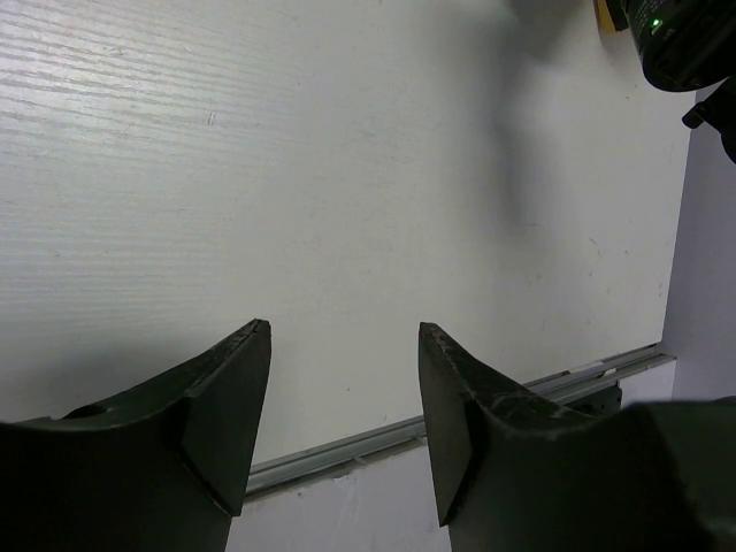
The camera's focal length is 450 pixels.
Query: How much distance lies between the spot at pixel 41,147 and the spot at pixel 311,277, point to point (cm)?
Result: Approx. 15.0cm
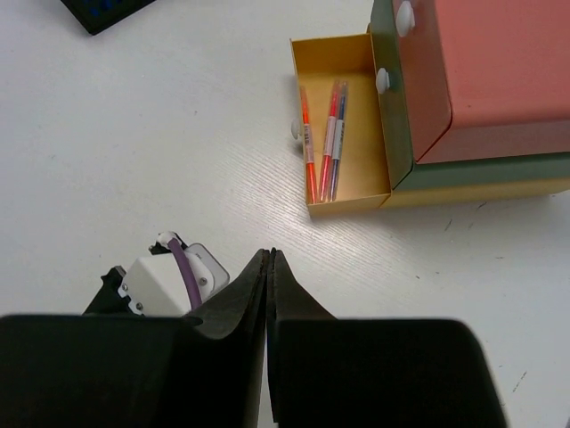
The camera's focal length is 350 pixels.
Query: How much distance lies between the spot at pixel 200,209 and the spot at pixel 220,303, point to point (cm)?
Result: Approx. 33.3cm
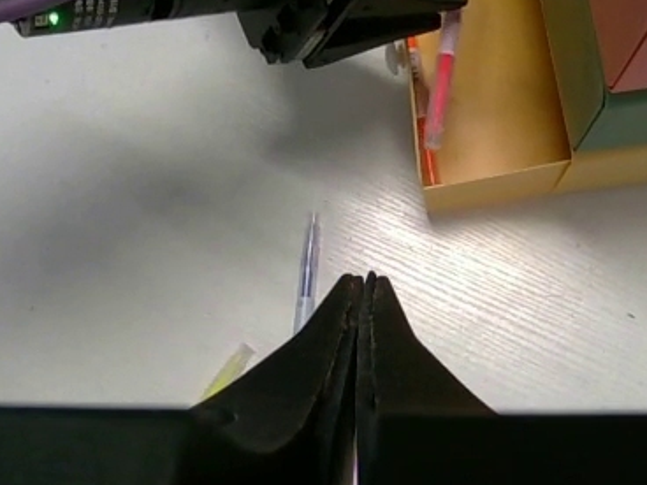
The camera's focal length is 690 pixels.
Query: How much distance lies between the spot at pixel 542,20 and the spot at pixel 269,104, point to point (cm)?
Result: Approx. 18.8cm
